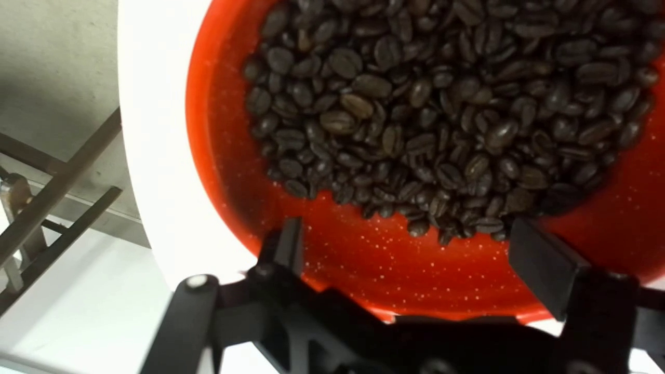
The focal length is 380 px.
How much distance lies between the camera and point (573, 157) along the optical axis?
0.499ft

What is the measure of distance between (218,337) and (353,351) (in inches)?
1.73

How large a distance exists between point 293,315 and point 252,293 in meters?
0.02

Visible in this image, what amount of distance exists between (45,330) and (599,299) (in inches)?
58.02

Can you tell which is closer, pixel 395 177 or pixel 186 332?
pixel 186 332

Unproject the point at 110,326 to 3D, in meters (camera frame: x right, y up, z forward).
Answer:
(-0.706, -0.443, 1.216)

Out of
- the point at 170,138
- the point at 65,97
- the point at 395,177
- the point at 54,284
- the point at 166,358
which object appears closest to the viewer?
the point at 166,358

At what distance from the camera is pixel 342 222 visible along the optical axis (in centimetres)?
18.3

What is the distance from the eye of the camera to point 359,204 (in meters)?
0.18

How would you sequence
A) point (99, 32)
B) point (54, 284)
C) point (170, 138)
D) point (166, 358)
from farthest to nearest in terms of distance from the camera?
point (54, 284)
point (99, 32)
point (170, 138)
point (166, 358)

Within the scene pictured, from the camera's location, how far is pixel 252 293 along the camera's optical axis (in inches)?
4.38

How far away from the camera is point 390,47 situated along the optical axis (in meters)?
0.14

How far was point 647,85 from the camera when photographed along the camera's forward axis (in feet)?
0.45

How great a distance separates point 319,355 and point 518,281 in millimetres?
110

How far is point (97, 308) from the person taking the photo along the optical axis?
4.074ft

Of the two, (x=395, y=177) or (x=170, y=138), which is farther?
(x=170, y=138)

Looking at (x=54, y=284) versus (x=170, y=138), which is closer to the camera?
(x=170, y=138)

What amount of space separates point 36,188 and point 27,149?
132mm

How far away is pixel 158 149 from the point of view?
8.17 inches

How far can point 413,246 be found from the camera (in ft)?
0.60

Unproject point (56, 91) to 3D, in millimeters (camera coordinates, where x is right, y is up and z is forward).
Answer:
(-831, 290, 1149)

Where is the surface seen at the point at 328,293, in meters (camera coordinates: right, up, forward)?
(-0.001, -0.027, 0.098)

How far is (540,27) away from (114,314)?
4.724ft
